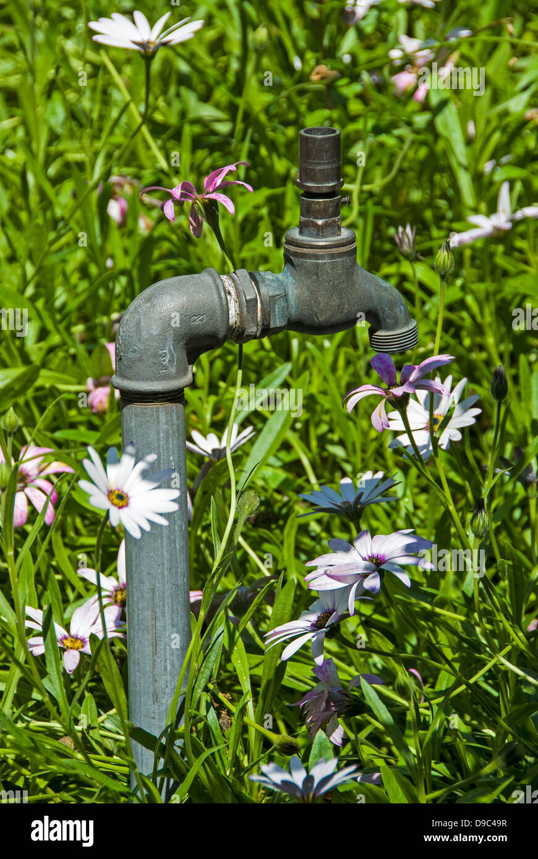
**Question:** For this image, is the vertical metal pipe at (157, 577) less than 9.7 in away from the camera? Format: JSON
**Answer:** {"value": false}

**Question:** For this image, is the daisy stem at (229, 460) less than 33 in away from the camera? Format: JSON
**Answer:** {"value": true}

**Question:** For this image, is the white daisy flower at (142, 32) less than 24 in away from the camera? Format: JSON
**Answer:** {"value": false}

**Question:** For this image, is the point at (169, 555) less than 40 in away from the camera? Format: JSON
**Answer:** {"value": true}

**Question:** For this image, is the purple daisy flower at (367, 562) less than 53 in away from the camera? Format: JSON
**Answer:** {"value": true}

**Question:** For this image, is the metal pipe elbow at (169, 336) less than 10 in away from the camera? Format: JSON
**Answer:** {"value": false}

